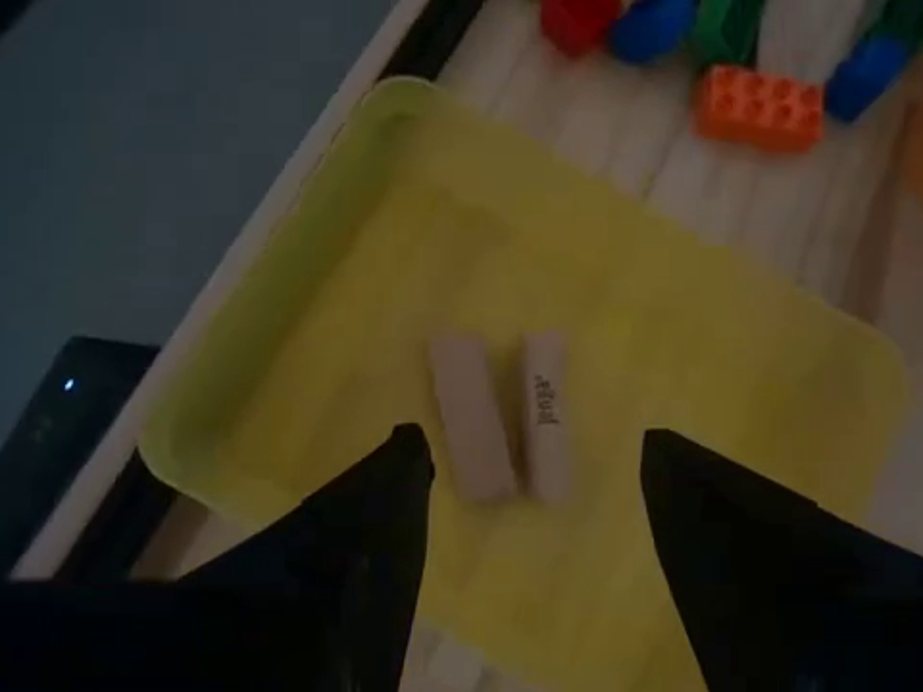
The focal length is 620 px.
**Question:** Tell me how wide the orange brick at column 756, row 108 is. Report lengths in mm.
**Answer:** 37 millimeters

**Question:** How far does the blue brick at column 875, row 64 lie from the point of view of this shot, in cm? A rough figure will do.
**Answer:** 34 centimeters

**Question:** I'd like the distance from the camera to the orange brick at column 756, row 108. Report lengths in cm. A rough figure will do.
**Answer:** 33 centimeters

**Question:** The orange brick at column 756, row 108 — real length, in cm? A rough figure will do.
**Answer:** 7 centimeters

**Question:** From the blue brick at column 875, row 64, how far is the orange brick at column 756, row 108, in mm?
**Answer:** 72 millimeters

